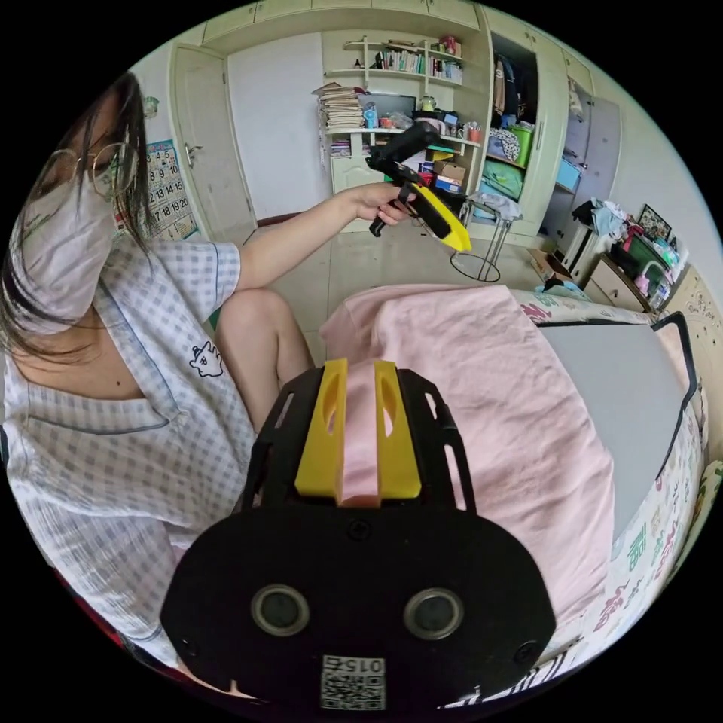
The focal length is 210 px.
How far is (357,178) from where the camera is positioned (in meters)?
1.306

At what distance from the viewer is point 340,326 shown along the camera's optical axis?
344mm

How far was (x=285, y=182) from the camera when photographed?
5.493 feet

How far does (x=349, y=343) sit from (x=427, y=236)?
1.890m

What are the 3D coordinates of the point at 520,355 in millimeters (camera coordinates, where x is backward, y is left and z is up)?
(-239, -211, 13)

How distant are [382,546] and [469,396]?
0.693 ft

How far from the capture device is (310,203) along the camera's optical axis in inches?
74.88

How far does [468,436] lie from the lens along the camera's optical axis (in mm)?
196

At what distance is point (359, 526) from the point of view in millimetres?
46

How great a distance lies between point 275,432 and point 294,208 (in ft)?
8.753

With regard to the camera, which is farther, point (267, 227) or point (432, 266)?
point (267, 227)

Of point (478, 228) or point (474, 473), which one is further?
point (478, 228)

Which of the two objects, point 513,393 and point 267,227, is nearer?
point 513,393

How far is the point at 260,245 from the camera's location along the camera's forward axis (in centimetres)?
30.3

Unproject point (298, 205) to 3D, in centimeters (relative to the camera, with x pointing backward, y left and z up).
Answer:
(-190.8, 71.6, 177.0)

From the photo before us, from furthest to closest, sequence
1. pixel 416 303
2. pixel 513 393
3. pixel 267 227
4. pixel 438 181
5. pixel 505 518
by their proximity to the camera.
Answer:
pixel 267 227, pixel 438 181, pixel 416 303, pixel 513 393, pixel 505 518

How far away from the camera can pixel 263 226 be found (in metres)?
2.026

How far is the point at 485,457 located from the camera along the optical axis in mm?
185

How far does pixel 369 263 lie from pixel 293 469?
5.094ft

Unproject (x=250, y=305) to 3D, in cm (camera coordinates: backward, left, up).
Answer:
(-32.9, 19.5, 10.2)

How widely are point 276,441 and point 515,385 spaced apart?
261 millimetres

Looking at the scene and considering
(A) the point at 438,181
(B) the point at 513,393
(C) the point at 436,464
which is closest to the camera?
(C) the point at 436,464

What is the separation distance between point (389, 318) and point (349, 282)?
113.0 centimetres
